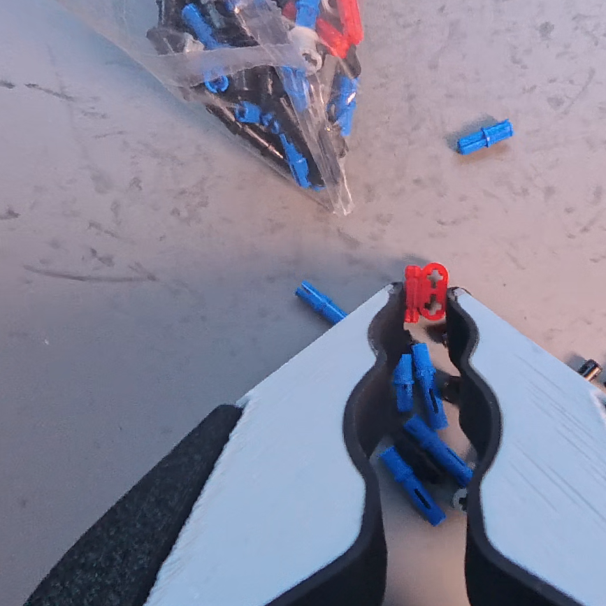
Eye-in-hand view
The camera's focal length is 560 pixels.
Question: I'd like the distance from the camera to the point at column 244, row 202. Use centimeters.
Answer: 17

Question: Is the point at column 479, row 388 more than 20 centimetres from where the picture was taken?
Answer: no

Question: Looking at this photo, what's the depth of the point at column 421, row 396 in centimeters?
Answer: 15

